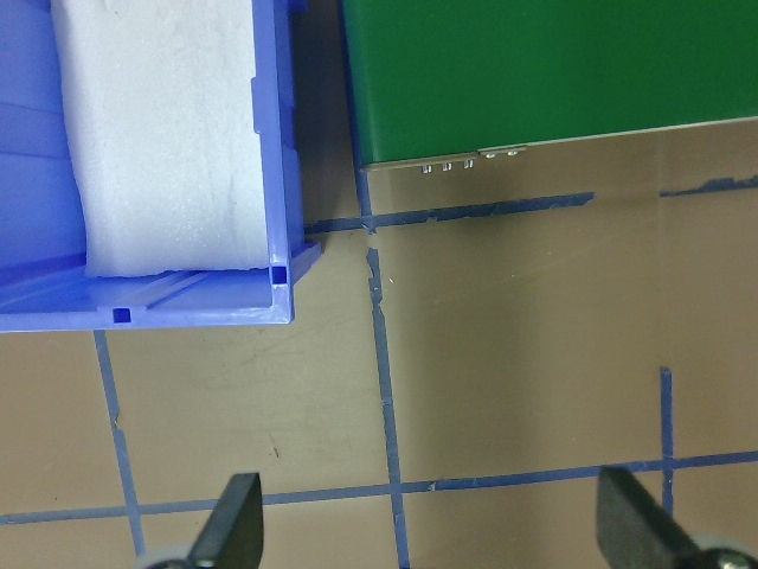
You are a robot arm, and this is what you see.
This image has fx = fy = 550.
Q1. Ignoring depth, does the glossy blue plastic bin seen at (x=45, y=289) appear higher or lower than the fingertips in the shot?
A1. higher

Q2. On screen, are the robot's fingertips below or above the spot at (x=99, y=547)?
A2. above

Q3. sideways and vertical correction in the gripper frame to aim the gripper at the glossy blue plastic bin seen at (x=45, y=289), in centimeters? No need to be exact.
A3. left by 24 centimeters and up by 3 centimeters

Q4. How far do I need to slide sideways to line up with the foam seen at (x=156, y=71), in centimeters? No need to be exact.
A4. left by 18 centimeters

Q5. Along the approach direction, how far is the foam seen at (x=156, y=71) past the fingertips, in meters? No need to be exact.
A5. roughly 0.25 meters

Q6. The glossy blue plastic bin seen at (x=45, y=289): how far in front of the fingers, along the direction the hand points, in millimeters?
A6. roughly 215 millimeters

